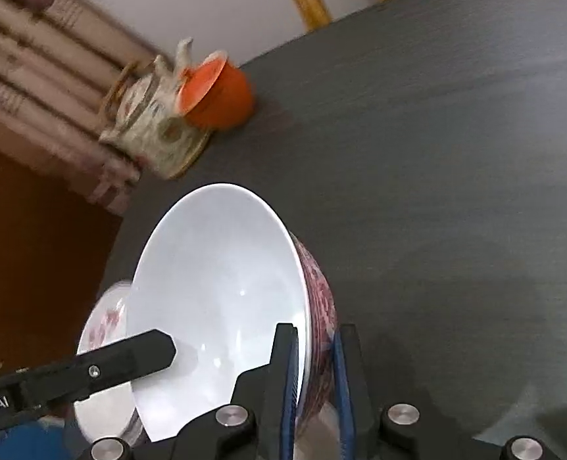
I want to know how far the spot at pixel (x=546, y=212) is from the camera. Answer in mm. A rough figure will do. 190
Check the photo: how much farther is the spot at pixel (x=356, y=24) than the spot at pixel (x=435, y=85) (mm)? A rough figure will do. 112
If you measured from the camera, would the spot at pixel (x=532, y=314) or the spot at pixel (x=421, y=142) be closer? spot at pixel (x=532, y=314)
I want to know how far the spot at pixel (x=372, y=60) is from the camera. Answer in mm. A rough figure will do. 349
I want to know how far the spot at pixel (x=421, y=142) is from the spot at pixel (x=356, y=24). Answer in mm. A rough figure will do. 204
